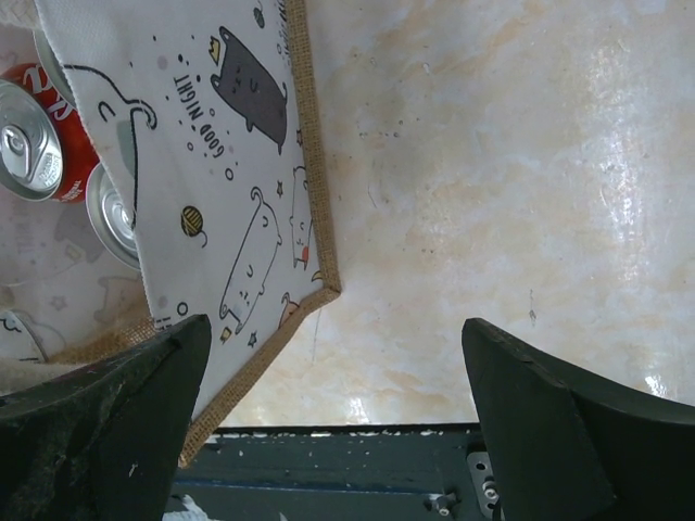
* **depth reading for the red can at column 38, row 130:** 18 cm.
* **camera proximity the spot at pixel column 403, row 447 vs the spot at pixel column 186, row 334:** The spot at pixel column 186, row 334.
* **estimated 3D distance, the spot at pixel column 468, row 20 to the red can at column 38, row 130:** 21 cm.
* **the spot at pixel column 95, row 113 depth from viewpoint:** 13 cm.
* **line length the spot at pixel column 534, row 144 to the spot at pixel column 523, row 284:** 8 cm.
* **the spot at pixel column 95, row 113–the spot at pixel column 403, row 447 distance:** 32 cm.
